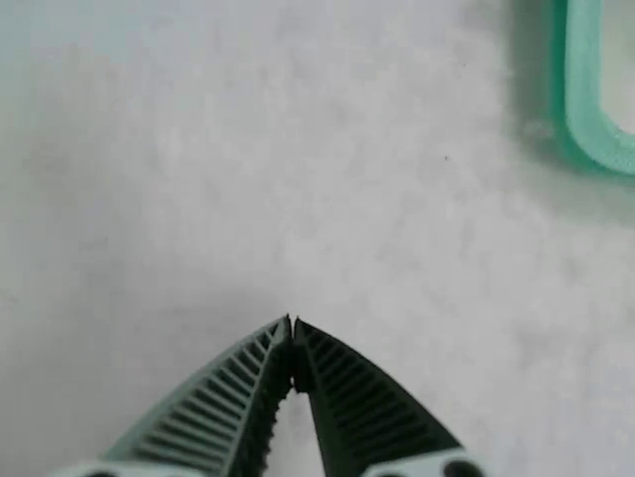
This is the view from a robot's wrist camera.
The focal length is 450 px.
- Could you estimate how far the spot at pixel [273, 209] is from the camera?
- about 165mm
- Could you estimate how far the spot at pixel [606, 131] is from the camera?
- about 156mm
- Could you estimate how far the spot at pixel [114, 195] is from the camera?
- about 165mm
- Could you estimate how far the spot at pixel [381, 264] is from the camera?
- about 164mm
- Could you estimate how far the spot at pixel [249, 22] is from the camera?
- about 169mm
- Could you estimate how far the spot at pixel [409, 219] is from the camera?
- about 165mm
